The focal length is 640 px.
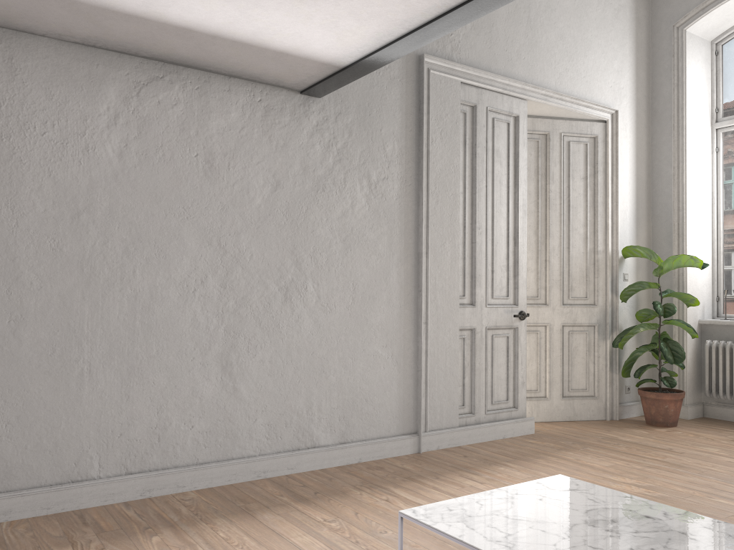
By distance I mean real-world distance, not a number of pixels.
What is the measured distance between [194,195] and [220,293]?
60 cm

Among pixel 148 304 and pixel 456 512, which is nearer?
pixel 456 512

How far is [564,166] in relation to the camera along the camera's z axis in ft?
19.5

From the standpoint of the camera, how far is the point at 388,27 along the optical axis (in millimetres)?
3140

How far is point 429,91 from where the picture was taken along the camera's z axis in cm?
475

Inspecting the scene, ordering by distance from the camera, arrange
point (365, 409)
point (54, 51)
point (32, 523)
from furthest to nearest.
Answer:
point (365, 409) → point (54, 51) → point (32, 523)

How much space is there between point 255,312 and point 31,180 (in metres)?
1.42

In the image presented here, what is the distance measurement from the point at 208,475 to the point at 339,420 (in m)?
0.94

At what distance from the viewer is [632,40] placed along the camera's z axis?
20.5ft

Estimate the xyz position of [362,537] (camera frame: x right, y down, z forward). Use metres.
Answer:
(-0.02, 1.21, 2.98)

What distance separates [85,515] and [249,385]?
1.12m

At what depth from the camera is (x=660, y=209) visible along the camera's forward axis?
6.30 m

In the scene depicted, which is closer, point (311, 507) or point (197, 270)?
point (311, 507)

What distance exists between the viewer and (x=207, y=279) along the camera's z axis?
149 inches

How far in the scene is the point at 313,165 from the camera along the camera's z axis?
13.7 feet

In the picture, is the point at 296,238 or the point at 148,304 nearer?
the point at 148,304

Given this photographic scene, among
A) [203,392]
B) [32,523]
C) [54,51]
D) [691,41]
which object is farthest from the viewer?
[691,41]

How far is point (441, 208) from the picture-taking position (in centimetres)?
481

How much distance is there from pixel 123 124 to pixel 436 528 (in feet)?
8.93

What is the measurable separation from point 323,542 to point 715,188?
5.43 metres

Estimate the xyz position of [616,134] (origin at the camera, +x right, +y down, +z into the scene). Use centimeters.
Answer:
(236, -138, 602)

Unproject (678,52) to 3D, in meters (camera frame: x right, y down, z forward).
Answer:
(3.02, -2.21, 6.17)

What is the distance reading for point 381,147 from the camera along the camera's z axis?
14.8ft
